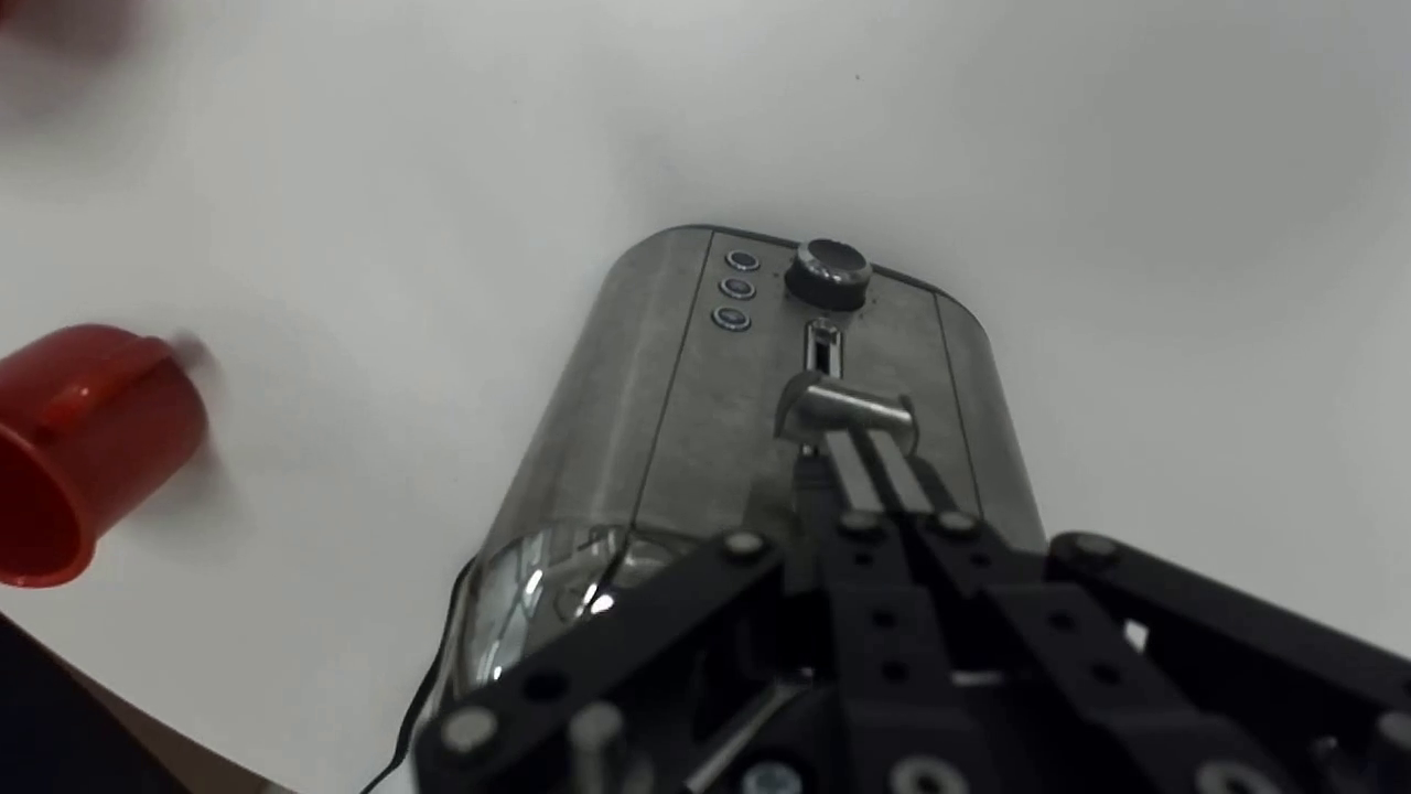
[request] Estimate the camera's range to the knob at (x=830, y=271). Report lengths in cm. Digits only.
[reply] 26.8
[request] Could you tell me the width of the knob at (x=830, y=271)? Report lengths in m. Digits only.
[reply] 0.026
